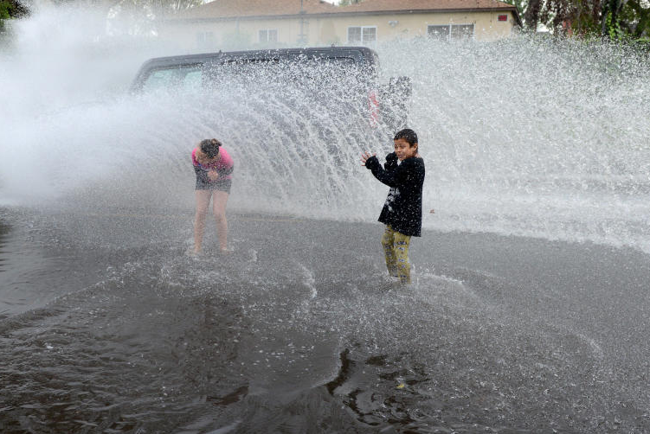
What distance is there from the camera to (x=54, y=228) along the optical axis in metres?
6.12

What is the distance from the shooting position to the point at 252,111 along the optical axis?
6939 mm

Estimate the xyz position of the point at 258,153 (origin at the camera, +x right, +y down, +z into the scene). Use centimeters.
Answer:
(-77, -73, 701)

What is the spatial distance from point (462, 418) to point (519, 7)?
55865 millimetres

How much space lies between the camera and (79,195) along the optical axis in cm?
786

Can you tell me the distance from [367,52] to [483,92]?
2954 millimetres

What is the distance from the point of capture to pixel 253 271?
191 inches

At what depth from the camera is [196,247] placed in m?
5.24

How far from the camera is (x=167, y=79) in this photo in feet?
24.9

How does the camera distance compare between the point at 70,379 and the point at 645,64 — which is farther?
the point at 645,64

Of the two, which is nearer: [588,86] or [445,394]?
[445,394]

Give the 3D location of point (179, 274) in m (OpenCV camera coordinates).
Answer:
(-1.12, 0.44, 4.68)

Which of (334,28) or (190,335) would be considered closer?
(190,335)

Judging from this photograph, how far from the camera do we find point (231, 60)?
279 inches

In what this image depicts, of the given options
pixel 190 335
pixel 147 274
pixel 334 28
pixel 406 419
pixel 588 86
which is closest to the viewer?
pixel 406 419

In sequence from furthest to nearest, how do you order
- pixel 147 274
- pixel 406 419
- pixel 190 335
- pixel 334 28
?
pixel 334 28
pixel 147 274
pixel 190 335
pixel 406 419

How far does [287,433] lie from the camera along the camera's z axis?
265 centimetres

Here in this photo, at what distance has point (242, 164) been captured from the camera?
711cm

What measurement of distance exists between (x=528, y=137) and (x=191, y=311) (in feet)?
24.3

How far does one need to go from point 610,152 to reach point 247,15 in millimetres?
30066

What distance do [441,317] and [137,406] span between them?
1981mm

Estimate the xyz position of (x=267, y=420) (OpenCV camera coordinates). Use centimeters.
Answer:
(-25, 90, 274)

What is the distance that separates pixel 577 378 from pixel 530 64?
36.0ft
